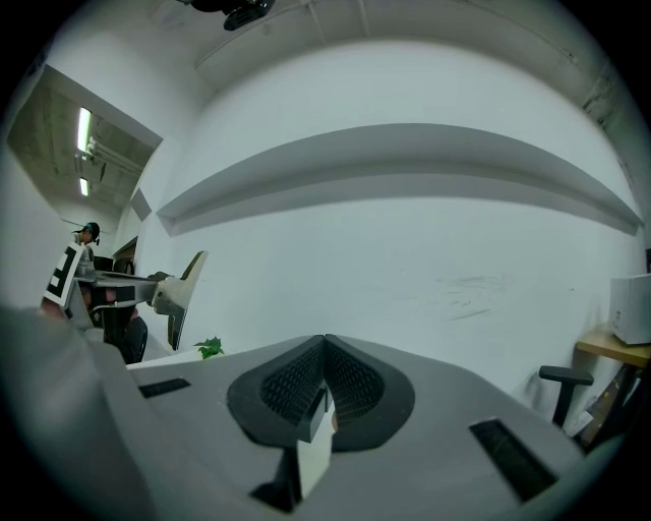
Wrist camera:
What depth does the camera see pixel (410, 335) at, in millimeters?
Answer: 373mm
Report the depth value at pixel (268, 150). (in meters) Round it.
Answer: 0.43m
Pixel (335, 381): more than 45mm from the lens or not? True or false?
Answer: true
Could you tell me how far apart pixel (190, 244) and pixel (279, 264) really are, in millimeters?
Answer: 678mm
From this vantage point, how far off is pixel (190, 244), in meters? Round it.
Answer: 0.74m
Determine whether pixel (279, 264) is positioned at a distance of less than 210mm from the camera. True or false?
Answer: false
